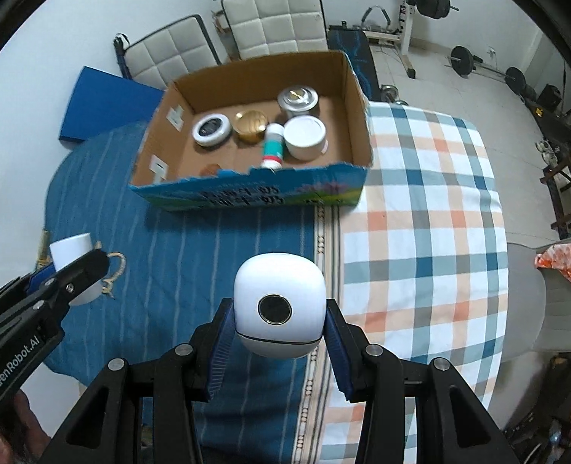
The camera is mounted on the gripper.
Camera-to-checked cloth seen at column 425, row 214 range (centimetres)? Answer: About 30.8 centimeters
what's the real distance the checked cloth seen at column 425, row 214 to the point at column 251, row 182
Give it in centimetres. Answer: About 25.5 centimeters
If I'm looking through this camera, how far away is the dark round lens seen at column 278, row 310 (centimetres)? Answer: About 9.6 centimeters
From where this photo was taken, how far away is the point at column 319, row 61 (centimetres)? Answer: About 31.6 centimeters
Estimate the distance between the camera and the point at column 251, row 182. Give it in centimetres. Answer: About 26.6 centimeters
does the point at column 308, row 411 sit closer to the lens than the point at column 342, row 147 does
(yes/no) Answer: Yes
